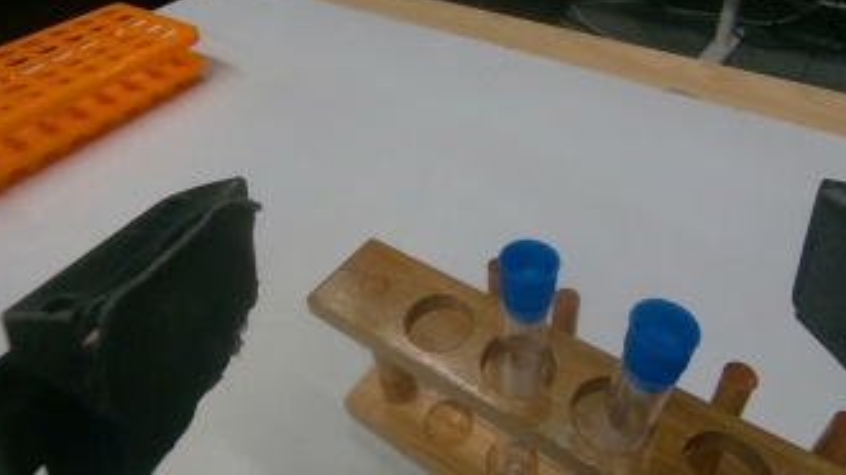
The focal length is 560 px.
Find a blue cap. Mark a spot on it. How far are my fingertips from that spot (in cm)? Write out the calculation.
Where the fingertips would meet: at (510, 200), depth: about 11.2 cm
Blue cap: at (530, 261), depth: about 14.9 cm
Ahead = object depth - fingertip depth = 14.9 - 11.2 = 3.7 cm
Right of the fingertips: about 0.8 cm
Down from the fingertips: about 1.9 cm
Total distance = sqrt(ahead^2 + right^2 + down^2) = sqrt(3.7^2 + 0.8^2 + 1.9^2) = 4.2 cm
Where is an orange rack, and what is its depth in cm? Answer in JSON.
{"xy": [31, 98], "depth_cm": 39.0}
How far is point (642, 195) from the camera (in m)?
0.346
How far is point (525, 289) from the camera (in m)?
0.144
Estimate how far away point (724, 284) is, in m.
0.290
